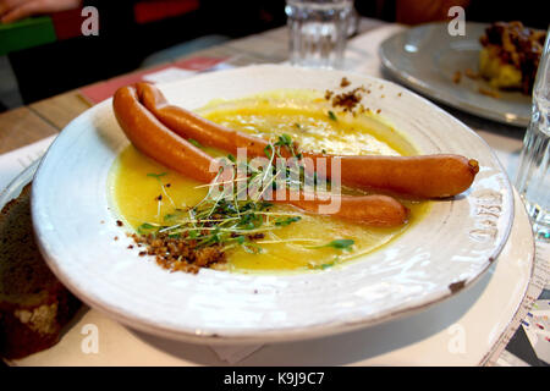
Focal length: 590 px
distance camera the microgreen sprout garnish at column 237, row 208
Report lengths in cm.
33.6 cm
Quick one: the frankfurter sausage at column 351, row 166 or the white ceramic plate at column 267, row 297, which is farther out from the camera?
the frankfurter sausage
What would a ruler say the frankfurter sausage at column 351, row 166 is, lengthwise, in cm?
20.0 cm
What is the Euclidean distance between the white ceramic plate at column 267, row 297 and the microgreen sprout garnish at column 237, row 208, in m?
0.081 m
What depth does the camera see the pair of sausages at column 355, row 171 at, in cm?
35.5 cm
